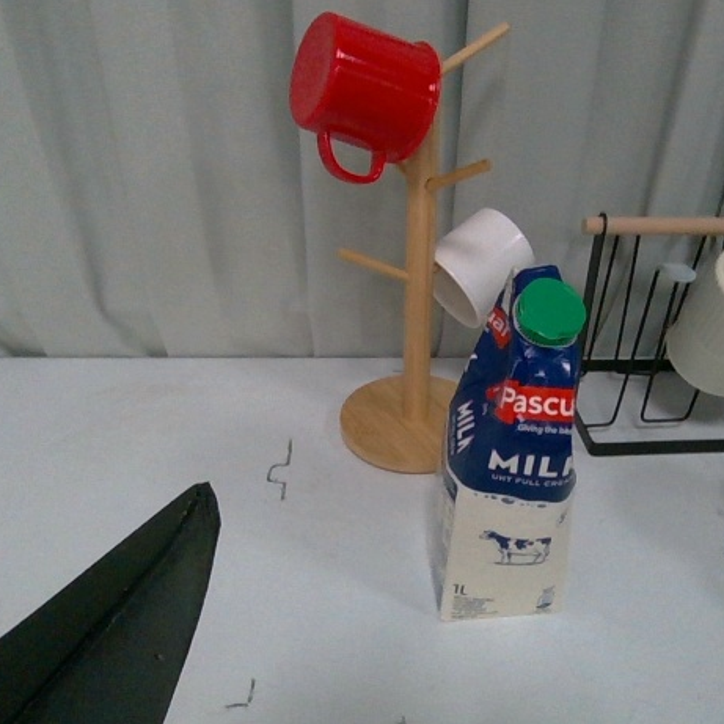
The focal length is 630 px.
the cup @ x=365, y=85 approach depth from the jaw tips: 0.302 metres.
Aim at the cup @ x=365, y=85 image vertical direction: Up.
the cup @ x=365, y=85 left/right of gripper: Left.
